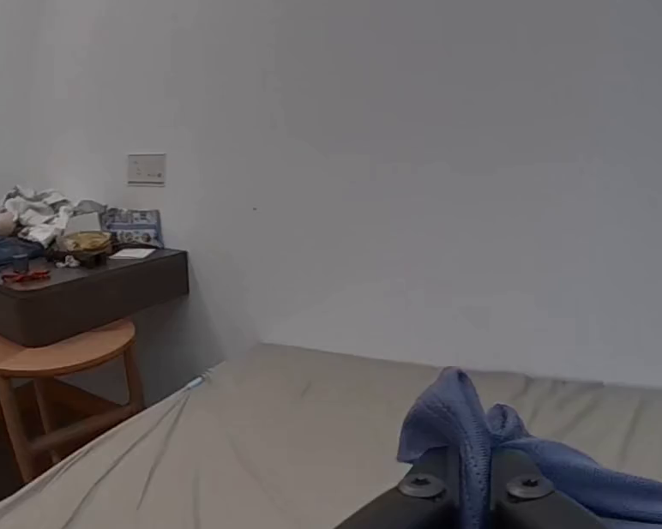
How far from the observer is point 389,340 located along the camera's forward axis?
1.29m

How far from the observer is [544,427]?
91.6cm

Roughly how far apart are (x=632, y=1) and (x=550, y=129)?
392mm

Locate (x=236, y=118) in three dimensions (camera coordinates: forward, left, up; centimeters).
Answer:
(137.8, 28.8, 41.0)

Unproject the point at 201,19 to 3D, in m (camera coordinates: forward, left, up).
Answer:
(1.384, 0.439, 0.731)

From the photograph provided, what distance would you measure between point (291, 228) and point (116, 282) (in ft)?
1.67

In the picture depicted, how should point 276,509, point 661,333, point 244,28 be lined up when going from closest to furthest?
point 276,509, point 661,333, point 244,28

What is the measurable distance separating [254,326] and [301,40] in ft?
2.69

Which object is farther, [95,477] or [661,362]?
[661,362]

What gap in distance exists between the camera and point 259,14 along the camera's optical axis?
4.262 ft

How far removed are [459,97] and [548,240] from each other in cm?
41.4

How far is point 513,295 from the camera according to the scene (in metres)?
1.14

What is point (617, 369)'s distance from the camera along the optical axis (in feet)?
3.44

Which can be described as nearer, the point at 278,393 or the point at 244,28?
the point at 278,393

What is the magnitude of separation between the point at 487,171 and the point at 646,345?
1.962 feet

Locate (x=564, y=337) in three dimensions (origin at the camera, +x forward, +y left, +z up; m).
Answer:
(1.096, -0.566, -0.188)

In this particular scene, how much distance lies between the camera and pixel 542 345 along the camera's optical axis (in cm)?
112.3

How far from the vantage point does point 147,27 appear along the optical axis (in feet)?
4.85

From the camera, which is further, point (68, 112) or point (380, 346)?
point (68, 112)

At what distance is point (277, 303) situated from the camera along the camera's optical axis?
141.9 cm

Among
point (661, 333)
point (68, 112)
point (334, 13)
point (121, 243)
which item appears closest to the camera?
point (661, 333)

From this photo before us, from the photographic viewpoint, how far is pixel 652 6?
87.2 centimetres

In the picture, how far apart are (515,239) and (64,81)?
5.694ft
